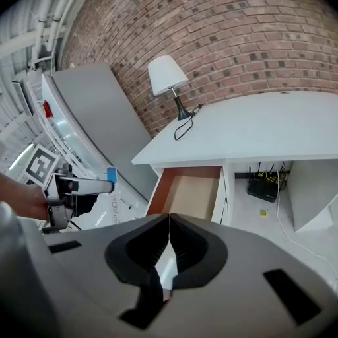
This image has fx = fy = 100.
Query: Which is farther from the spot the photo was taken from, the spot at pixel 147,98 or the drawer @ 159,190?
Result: spot at pixel 147,98
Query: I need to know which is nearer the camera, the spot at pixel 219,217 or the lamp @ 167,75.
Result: spot at pixel 219,217
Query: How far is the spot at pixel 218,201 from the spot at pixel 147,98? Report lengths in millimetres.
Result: 949
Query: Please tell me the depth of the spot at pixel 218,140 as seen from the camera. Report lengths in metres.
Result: 0.239
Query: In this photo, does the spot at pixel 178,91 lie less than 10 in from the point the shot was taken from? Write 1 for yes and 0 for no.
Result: 0
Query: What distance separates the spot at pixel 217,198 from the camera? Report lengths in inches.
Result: 11.8
